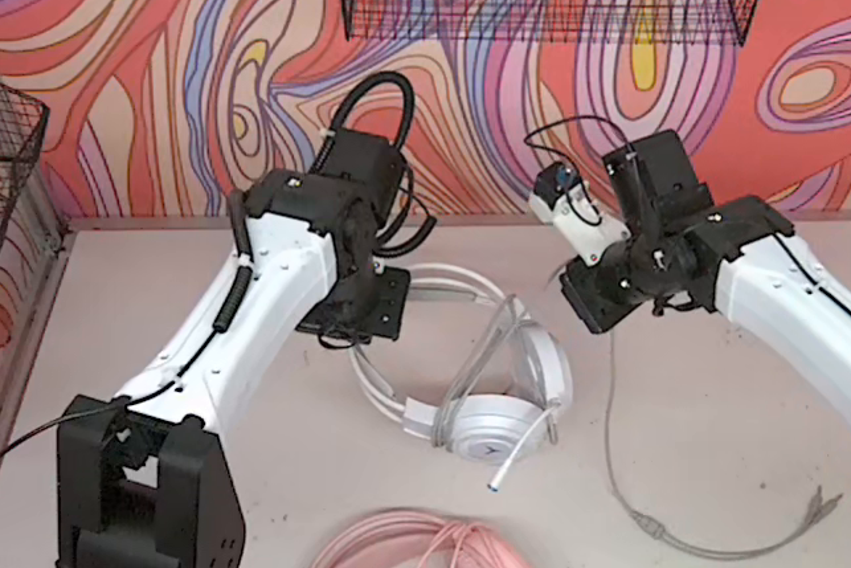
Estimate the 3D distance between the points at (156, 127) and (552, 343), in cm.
59.0
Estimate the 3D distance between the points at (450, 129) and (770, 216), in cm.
56.5
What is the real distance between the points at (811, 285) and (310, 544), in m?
0.544
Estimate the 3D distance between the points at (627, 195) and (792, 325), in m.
0.196
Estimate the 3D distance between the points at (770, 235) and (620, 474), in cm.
36.8
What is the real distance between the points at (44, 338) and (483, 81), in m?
0.593
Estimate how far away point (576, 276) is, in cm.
85.3
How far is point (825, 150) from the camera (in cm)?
121.7
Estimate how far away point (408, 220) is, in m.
0.813
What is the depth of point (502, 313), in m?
0.921
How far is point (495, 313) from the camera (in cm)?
92.1
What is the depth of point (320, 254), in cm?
65.5
